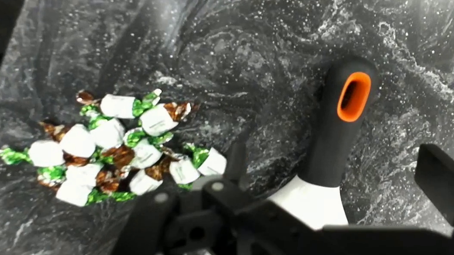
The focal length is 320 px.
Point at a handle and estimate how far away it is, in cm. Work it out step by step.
Location: (352, 76)
Endpoints: (319, 185), (359, 58)
Size in pixels = √((359 − 319)² + (185 − 58)²) = 133 px
Physical size ≈ 9.7 cm
Depth = focal length × physical size ÷ size in pixels = 320 × 9.7 ÷ 133 = 23.3 cm
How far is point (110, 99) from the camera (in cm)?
21.2
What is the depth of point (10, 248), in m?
0.271
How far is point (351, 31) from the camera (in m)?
0.228
